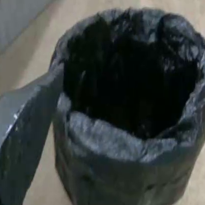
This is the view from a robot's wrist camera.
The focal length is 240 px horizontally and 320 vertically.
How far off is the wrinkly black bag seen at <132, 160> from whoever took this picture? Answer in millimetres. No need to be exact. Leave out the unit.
301
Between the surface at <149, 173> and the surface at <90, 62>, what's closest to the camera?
surface at <149, 173>
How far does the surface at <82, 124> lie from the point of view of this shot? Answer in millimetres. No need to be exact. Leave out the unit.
325
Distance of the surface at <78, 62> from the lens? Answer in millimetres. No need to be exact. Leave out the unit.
463
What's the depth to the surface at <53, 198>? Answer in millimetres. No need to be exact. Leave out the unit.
567
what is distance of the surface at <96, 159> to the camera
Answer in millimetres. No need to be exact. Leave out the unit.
309
